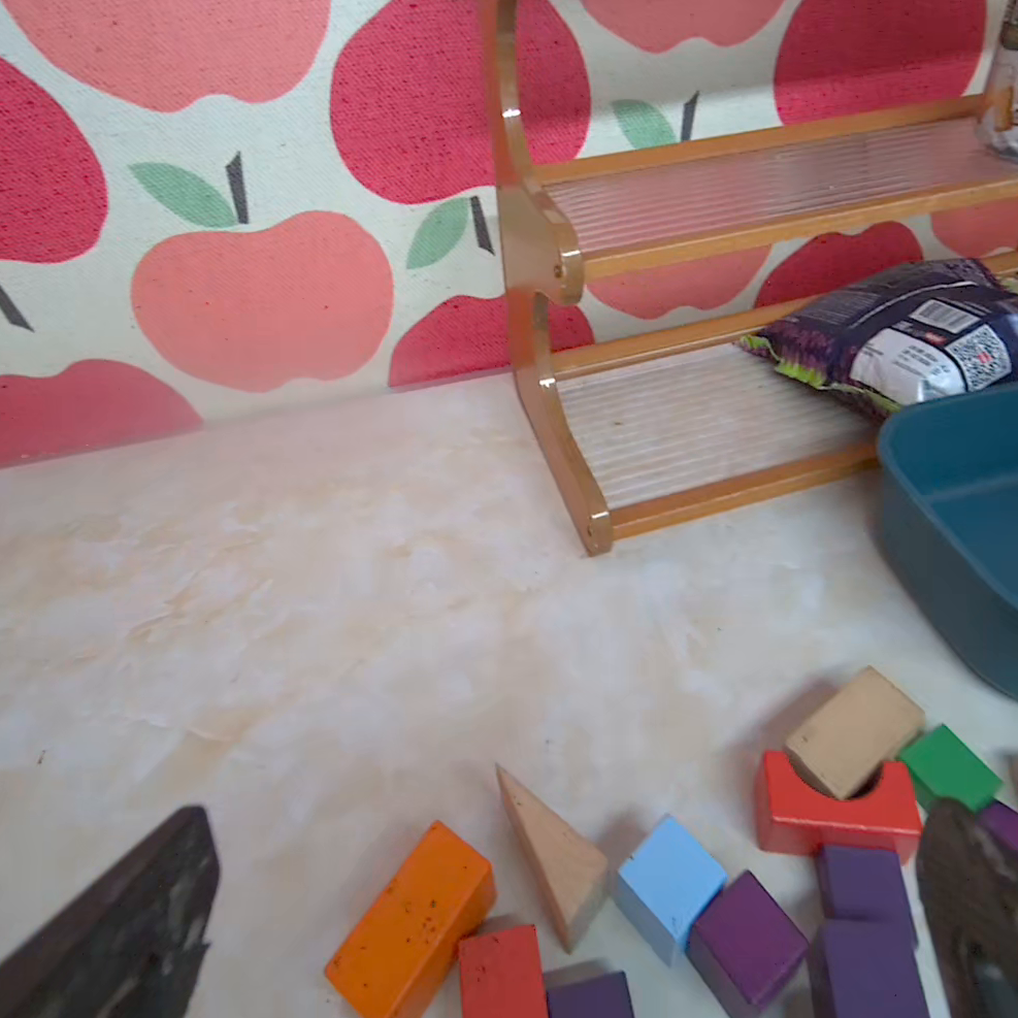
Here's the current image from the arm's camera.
If the orange block at pixel <411, 934> tows the red arch-cut block at pixel <784, 809> behind it, which way is the pair heading in the image, right or left?
Answer: left
If I poke the right side of the light-blue cube at pixel <671, 885>, as seen in the image, does it move closer to the orange block at pixel <411, 934>?
Answer: yes
